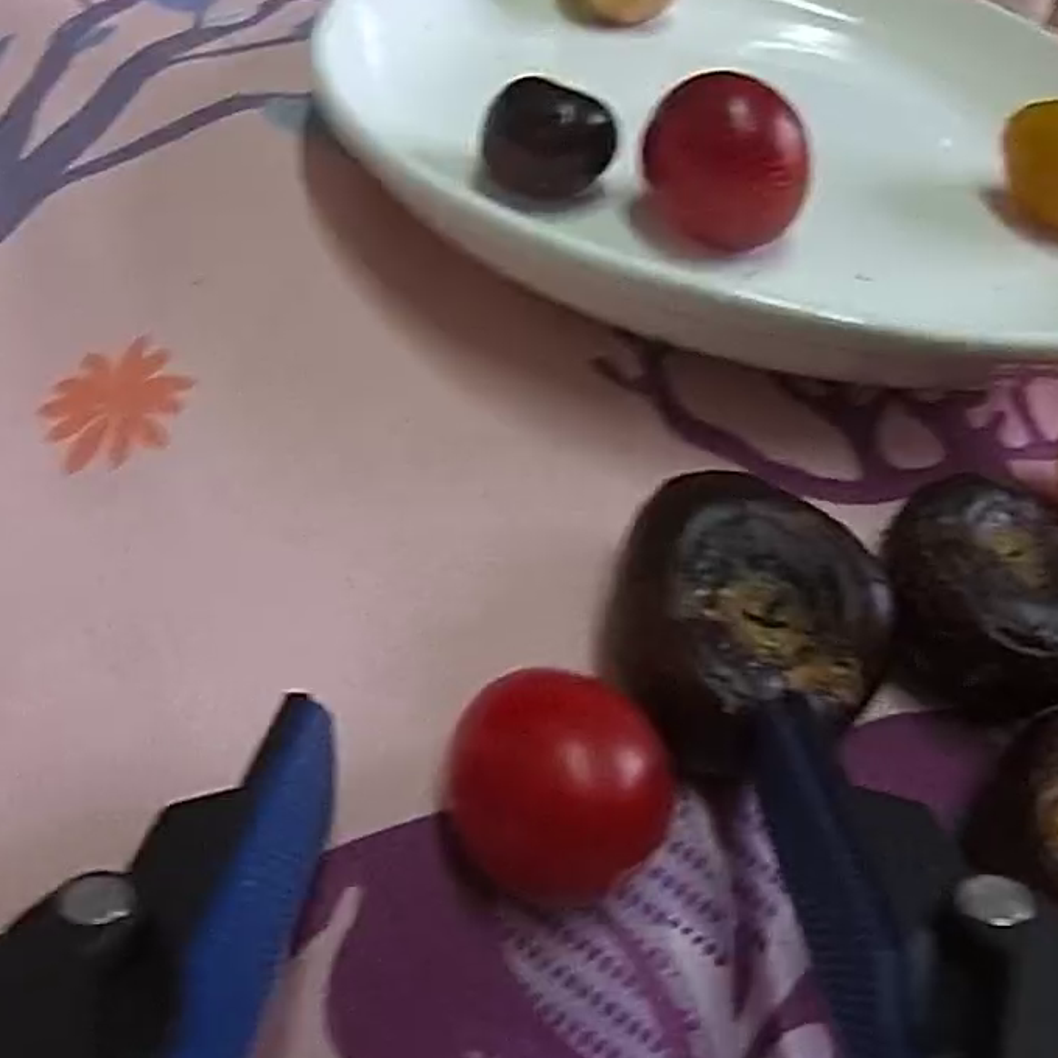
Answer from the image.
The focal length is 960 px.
Which way should a virtual pan shift the view, right or left, so that the white plate seen at 906,280 drifts toward the centre? right
Suppose the white plate seen at 906,280 moved straight down the image without any sideways drift. Would it end up in the left half of the frame? no
